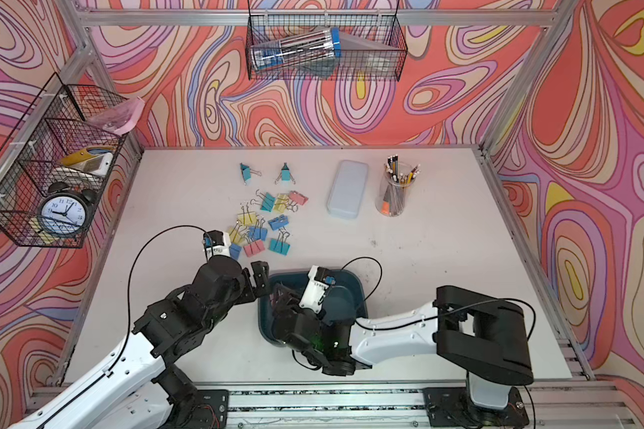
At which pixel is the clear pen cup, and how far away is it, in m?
(397, 179), 0.933 m
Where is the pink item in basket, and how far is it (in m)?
(120, 118), 0.786 m
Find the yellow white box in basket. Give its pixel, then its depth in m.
(98, 161), 0.752 m
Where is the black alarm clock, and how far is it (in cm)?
(63, 213), 68.6 cm
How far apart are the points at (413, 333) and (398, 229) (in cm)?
55.1
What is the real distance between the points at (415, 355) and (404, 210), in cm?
56.8
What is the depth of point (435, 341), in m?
0.48
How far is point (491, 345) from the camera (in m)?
0.46
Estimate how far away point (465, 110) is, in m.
1.17
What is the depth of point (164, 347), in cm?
50.6
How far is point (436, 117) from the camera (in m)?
1.19
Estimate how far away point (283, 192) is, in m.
1.11
